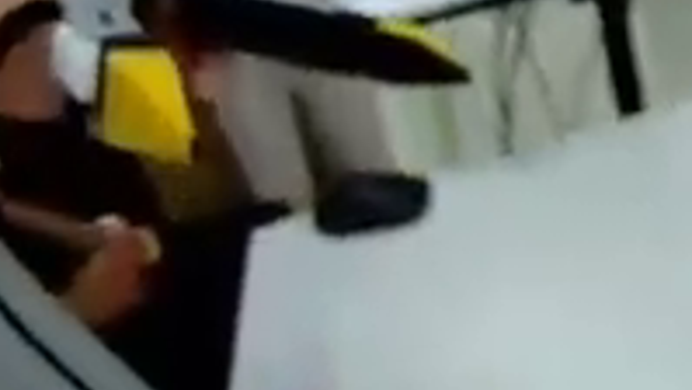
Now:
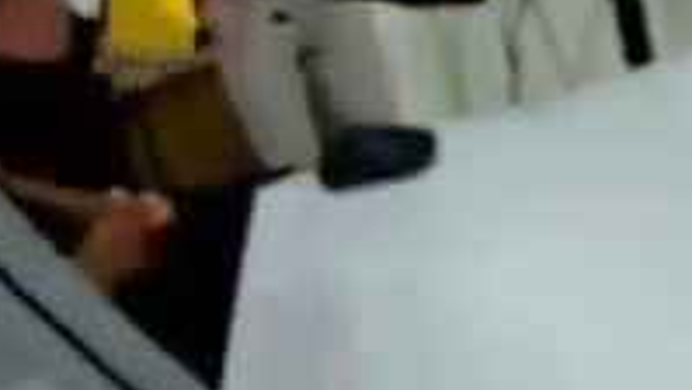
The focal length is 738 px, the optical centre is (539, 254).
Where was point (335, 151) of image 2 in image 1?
[330, 197]
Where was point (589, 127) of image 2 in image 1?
[579, 178]
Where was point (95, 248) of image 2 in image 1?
[90, 282]
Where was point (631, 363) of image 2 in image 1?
out of view
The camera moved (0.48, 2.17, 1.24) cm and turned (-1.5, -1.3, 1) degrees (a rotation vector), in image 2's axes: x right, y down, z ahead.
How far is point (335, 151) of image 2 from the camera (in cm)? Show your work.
Same point in image 1: (330, 197)
Lens distortion: small
Without the rotation = (330, 197) rotated by (1.5, 1.3, -1) degrees = (346, 181)
Shift in y = 181 − 151 = 30 px
Pixels from centre = 181 − 254 = -73 px
Depth = (focal length × move down − pixels from centre × move ahead) / shift = (738 × 2.17 − (-73) × 1.24) / 30 = (1601.46 − (-90.52)) / 30 = 1691.98 / 30 = 56.4 cm
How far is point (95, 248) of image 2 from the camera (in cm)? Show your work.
Same point in image 1: (90, 282)
Lens distortion: too large to triangulate
Estimated depth ≈ 69.6 cm
